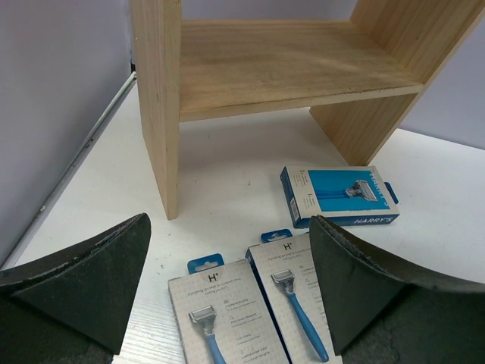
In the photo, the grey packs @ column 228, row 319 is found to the left of the gripper.
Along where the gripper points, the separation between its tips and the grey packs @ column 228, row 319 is 0.021 m.
